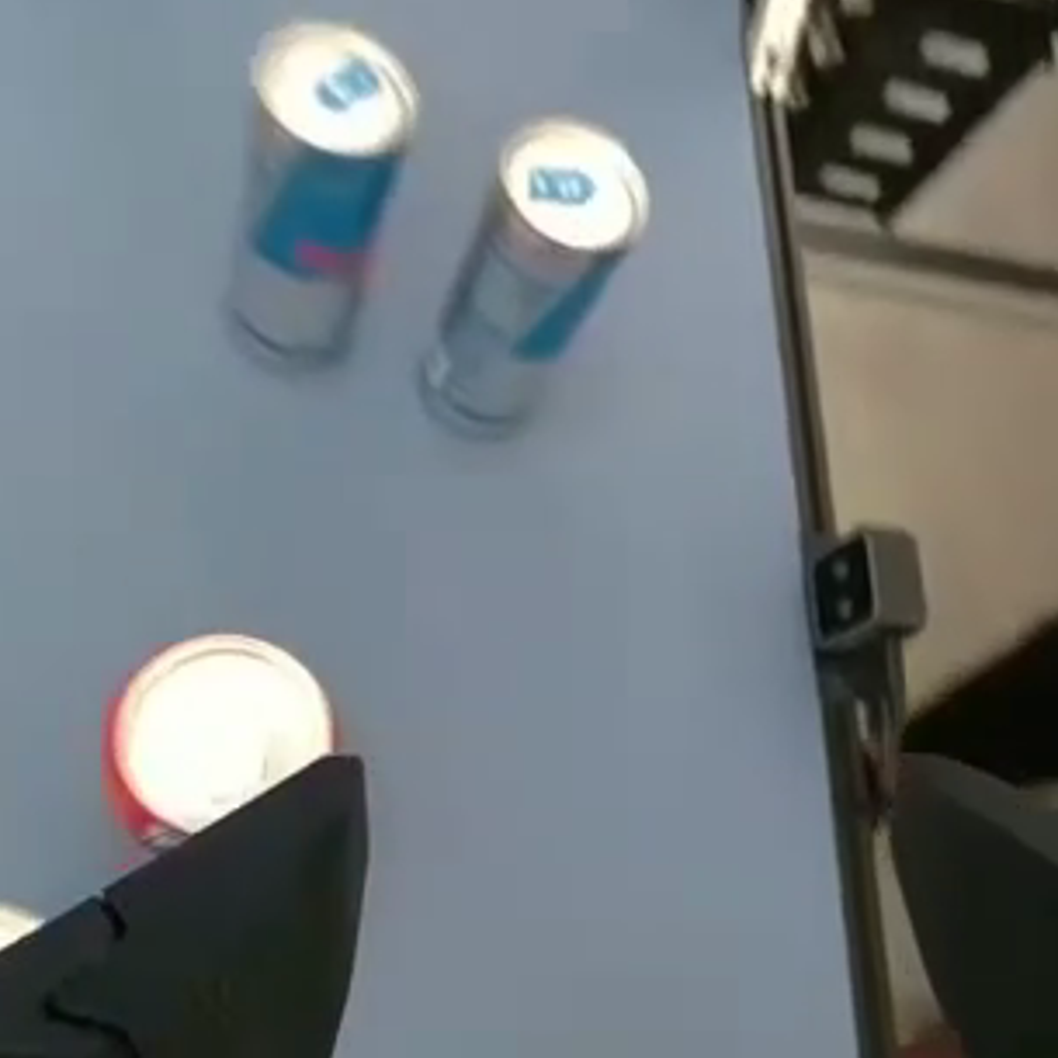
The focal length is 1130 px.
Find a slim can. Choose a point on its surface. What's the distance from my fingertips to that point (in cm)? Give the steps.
Where the fingertips would meet: pixel (631, 808), depth ≈ 11.0 cm
Slim can: pixel (567, 206), depth ≈ 38.1 cm
Ahead = object depth − fingertip depth = 38.1 − 11.0 = 27.1 cm
Right of the fingertips ≈ 0.4 cm
Down from the fingertips ≈ -15.7 cm
Total distance = √(ahead² + right² + down²) = √(27.1² + 0.4² + (-15.7)²) = 31.3 cm
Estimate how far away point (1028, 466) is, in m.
1.774
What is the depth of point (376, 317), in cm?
49.4
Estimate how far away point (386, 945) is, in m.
0.404
